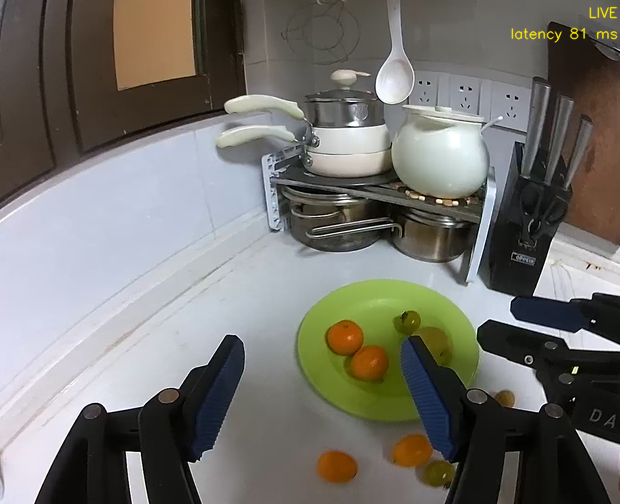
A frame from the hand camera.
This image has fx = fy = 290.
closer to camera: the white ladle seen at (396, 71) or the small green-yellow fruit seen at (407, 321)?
small green-yellow fruit

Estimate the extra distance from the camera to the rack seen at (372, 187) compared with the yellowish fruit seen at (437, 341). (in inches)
6.7

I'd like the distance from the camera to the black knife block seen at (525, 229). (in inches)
13.0

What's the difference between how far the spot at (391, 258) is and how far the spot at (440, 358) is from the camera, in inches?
8.9

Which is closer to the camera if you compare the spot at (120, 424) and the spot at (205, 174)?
spot at (120, 424)

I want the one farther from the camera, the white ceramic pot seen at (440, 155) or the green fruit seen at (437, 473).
white ceramic pot

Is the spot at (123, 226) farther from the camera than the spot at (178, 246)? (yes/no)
No.

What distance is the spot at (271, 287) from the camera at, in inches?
17.8

